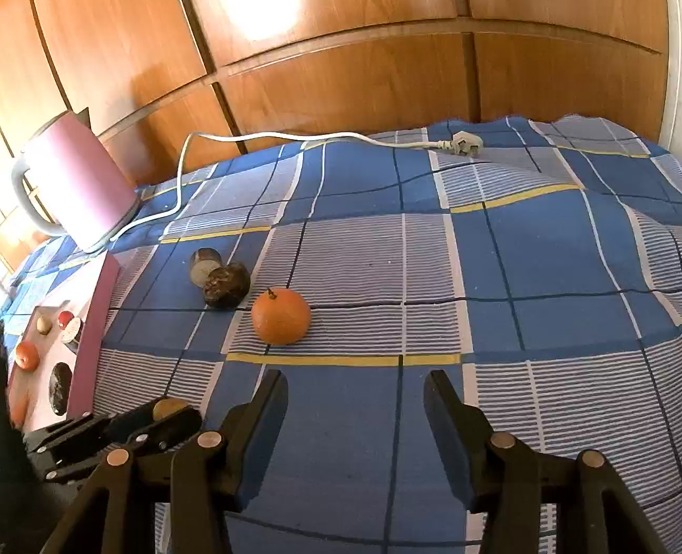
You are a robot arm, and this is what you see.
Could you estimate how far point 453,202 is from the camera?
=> approximately 289 mm
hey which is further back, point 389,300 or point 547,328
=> point 389,300
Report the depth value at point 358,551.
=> approximately 113 mm
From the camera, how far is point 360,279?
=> approximately 251 mm
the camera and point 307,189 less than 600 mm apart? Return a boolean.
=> true
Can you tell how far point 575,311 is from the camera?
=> approximately 180 mm
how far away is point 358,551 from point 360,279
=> approximately 189 mm
